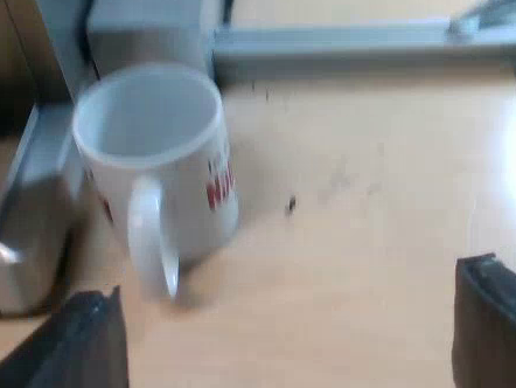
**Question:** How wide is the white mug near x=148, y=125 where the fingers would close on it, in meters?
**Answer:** Probably around 0.075 meters.

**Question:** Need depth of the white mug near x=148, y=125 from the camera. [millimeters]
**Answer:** 435 millimeters or so.

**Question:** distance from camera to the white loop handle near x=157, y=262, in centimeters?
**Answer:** About 35.6 centimeters.

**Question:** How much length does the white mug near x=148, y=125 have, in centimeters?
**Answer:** Around 11.7 centimeters long.

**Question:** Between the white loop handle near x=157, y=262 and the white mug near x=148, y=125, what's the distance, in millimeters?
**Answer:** Best guess: 109 millimeters.

